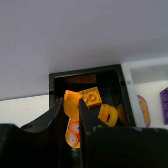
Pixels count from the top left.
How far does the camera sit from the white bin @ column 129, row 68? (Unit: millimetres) The camera is 223 mm from the white bin @ column 129, row 68.
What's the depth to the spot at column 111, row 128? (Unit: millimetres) It's about 34 mm away.
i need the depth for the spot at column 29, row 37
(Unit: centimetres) It's 15.1 cm away.
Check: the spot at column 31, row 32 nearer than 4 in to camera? no
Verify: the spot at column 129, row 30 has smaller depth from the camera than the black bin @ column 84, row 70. yes
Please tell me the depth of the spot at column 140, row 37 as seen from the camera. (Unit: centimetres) About 17.7 cm from the camera.
